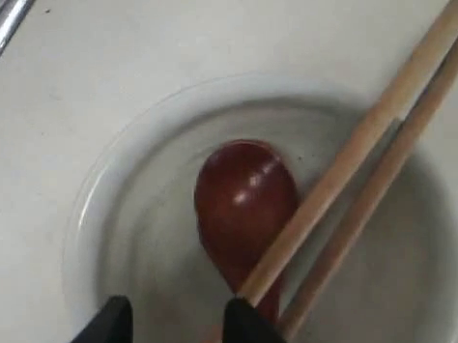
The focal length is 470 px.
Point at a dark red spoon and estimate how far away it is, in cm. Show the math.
Position in the image: (245, 188)
Endpoints: (205, 248), (275, 151)
Apparent size = √((275 − 205)² + (248 − 151)²) = 120 px
Physical size ≈ 4.6 cm
Distance = focal length × physical size / apparent size = 470 × 4.6 / 120 = 18.0 cm
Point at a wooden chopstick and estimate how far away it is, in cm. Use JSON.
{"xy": [400, 92], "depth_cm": 19.1}
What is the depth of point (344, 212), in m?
0.192
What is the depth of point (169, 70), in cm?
19.9
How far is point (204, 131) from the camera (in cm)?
17.5
